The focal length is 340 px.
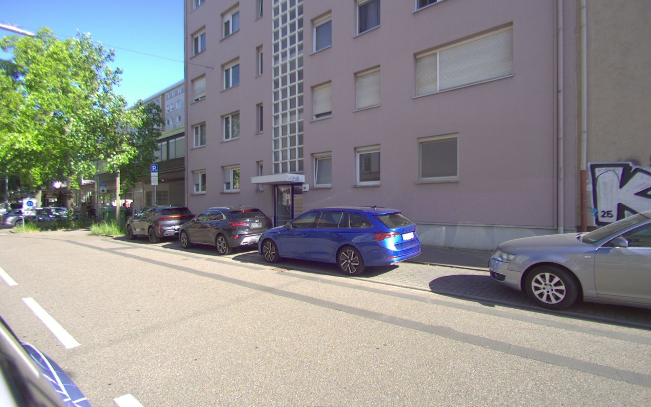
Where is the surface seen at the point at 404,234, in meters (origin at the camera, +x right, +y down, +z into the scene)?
(1.77, 0.66, 7.15)

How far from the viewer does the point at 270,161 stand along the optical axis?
15941mm

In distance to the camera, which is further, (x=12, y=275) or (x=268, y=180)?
(x=268, y=180)

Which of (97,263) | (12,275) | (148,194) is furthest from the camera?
(148,194)

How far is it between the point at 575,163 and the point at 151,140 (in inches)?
855

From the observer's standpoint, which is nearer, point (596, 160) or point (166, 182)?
point (596, 160)

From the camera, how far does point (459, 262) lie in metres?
8.18

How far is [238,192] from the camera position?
17.9 meters

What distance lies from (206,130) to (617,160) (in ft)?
59.9

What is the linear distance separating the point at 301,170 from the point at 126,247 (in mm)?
7646

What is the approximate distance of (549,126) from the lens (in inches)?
338

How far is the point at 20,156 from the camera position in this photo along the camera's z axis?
860 inches

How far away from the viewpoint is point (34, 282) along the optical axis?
22.4 feet

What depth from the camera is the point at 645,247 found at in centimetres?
440

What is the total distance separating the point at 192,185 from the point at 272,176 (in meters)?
9.08

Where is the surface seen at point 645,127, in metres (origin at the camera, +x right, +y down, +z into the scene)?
(7.18, -1.62, 7.48)

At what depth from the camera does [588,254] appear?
465 centimetres

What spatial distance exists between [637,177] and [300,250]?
7814 millimetres

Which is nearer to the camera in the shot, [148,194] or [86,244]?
[86,244]

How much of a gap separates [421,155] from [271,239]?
19.4 feet

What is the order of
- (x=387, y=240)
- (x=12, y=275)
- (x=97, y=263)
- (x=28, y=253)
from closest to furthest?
(x=387, y=240)
(x=12, y=275)
(x=97, y=263)
(x=28, y=253)

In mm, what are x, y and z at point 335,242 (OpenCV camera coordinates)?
(333, 879, 7614)

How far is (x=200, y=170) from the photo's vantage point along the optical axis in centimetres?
2020
